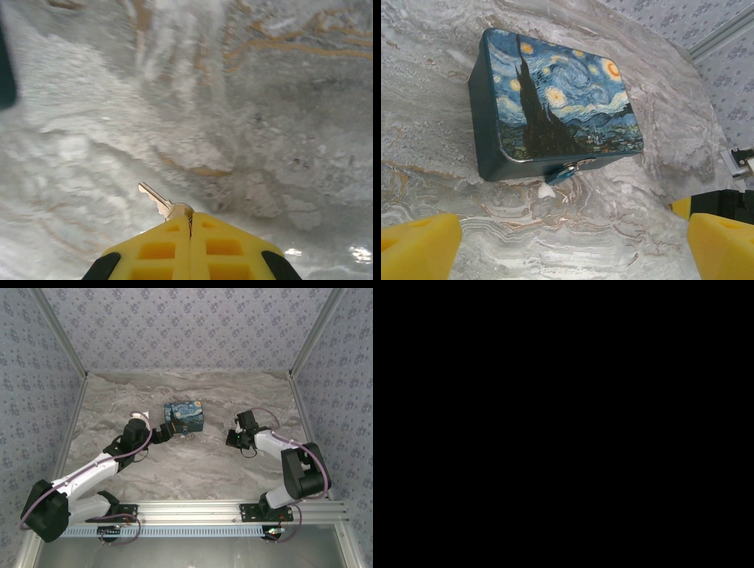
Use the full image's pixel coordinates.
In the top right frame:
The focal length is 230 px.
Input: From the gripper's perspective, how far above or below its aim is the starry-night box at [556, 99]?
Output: 0.5 inches up.
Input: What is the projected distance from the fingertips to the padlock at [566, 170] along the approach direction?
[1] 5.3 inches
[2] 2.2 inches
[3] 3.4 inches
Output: 1
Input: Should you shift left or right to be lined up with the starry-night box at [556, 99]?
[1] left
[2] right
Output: 1
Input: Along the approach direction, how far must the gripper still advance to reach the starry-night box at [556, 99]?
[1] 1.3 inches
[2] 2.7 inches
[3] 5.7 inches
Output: 3
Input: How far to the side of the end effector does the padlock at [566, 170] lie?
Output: 0.3 inches left.
